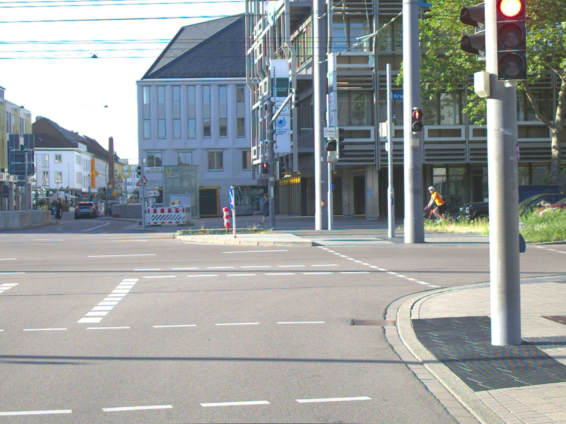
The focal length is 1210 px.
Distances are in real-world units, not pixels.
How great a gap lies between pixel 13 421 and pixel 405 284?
468 inches

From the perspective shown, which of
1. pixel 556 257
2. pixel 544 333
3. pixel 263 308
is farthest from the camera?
pixel 556 257

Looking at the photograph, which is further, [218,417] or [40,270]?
[40,270]

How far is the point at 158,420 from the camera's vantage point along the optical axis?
799 centimetres

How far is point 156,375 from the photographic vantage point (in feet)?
32.2

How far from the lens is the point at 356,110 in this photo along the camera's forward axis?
2851 inches

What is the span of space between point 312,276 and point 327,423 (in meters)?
12.6

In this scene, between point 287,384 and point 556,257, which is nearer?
point 287,384

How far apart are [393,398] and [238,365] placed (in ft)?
6.33

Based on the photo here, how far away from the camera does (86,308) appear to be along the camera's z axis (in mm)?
15344

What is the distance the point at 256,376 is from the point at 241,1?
25456mm

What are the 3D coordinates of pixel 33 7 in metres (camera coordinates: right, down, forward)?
(-6.93, -5.65, 33.61)

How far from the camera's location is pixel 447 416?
323 inches

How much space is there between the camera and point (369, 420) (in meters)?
7.99

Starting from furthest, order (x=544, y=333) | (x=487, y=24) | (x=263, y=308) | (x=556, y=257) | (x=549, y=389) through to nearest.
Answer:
(x=487, y=24)
(x=556, y=257)
(x=263, y=308)
(x=544, y=333)
(x=549, y=389)

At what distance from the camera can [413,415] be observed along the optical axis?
8.16 m

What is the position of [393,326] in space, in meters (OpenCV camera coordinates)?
(1.23, 1.26, 13.45)

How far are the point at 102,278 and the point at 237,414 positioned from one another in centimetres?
1268

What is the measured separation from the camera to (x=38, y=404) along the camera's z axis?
8485 mm

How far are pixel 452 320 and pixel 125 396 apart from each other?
5770mm

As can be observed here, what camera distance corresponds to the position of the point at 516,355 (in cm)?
1097

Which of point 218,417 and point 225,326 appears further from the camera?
point 225,326

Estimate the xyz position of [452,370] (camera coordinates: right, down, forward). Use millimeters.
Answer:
(1415, 1315, 10116)
